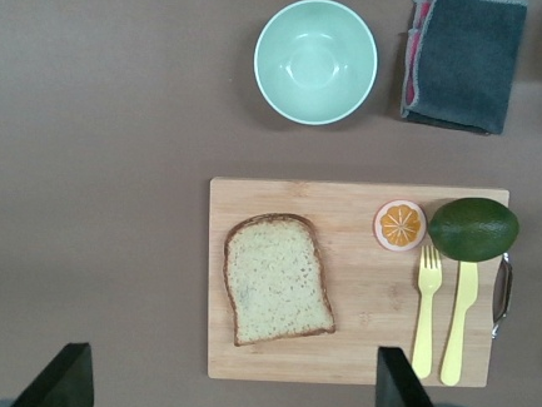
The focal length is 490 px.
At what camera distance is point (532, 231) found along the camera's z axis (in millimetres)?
554

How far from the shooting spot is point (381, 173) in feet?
1.785

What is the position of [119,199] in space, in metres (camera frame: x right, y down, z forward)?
(-0.174, -0.005, 0.556)

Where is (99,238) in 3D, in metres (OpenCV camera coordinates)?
(-0.200, 0.040, 0.565)

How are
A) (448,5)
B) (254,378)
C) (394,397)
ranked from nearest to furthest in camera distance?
(394,397), (448,5), (254,378)

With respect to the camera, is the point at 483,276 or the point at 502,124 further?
the point at 483,276

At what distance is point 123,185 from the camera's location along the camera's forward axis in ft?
1.812

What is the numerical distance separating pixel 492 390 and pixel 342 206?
29.8 centimetres

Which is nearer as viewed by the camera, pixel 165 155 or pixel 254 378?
pixel 165 155

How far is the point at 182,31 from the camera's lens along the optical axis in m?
0.519

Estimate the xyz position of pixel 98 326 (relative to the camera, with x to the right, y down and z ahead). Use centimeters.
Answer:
(-20.7, 14.7, 58.6)

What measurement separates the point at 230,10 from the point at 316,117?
5.94 inches

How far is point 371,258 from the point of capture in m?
0.550

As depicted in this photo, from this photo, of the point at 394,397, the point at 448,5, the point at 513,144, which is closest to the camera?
the point at 394,397

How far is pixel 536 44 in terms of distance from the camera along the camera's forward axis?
20.26 inches

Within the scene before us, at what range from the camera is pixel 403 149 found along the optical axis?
539mm

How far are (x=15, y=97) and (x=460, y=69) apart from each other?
487 mm

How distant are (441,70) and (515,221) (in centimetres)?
17.1

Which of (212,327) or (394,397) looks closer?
(394,397)

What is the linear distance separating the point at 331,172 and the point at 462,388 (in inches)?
12.22

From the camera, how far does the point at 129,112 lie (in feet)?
1.759

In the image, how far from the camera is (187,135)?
1.773 feet

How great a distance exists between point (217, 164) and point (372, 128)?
0.178 metres
